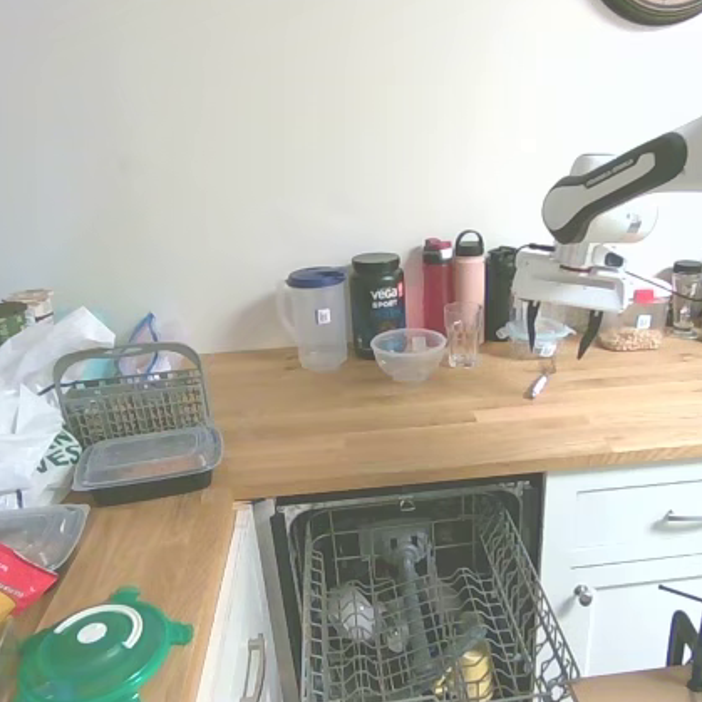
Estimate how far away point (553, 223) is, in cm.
99.2
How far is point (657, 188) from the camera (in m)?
0.861
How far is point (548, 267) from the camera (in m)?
1.146
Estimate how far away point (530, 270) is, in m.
1.155
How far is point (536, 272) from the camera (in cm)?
115.6
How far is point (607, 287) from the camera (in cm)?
114.2
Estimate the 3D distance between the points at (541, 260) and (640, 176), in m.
0.297
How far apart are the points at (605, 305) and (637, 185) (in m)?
0.317
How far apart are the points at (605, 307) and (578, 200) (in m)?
0.263
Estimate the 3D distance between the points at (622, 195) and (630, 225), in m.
0.121
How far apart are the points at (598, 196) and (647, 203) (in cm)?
12.2
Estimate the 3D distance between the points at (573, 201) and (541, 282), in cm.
21.9
